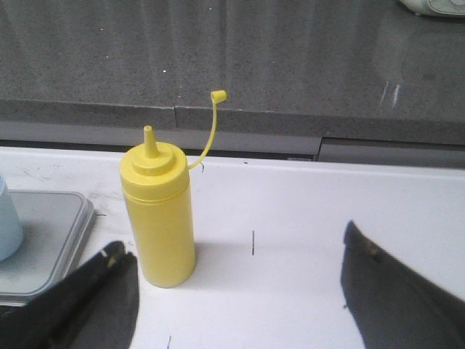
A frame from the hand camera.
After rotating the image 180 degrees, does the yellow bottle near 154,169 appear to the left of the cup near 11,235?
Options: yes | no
yes
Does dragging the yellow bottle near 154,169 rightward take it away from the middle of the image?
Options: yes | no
no
